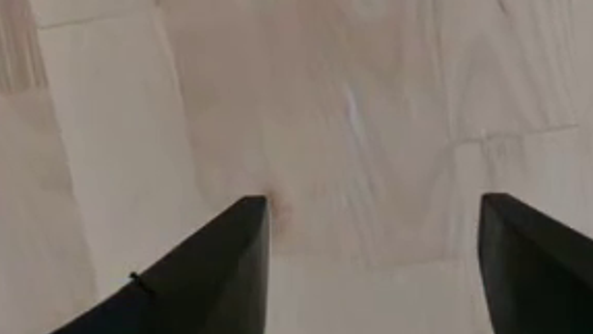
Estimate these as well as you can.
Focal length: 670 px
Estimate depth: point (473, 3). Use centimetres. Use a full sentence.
The distance from the camera to point (473, 3) is 22.6 cm.
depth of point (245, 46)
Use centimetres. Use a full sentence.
Along the camera's viewing axis, point (245, 46) is 23.4 cm out.
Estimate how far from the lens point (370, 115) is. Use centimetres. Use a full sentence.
From where the picture was taken, point (370, 115) is about 23.9 cm away.
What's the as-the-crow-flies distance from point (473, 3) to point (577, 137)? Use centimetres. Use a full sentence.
Going straight from point (473, 3) to point (577, 137) covers 6.2 cm.
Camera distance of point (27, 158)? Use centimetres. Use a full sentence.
The depth of point (27, 158) is 24.9 cm.
